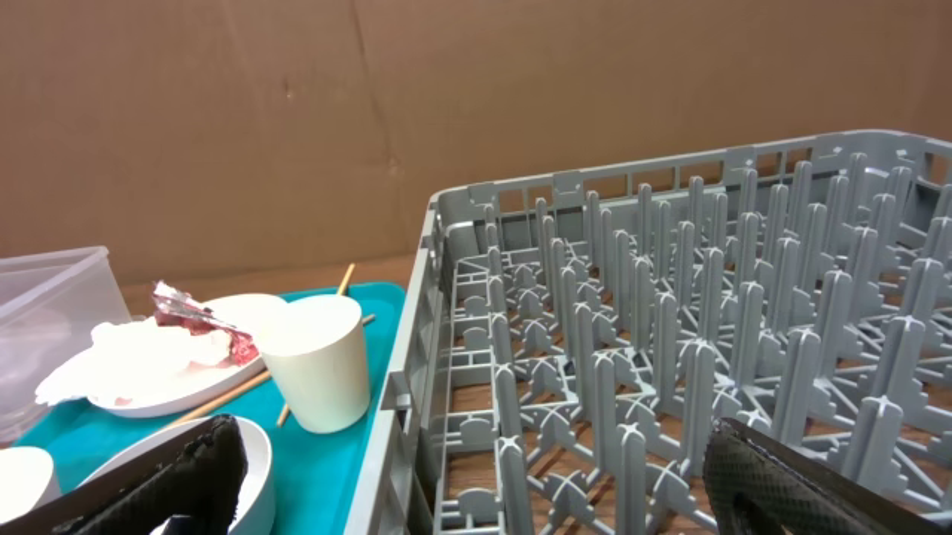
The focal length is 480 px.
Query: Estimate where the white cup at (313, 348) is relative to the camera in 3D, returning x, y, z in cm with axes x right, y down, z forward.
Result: (-10.4, 5.4, 31.5)
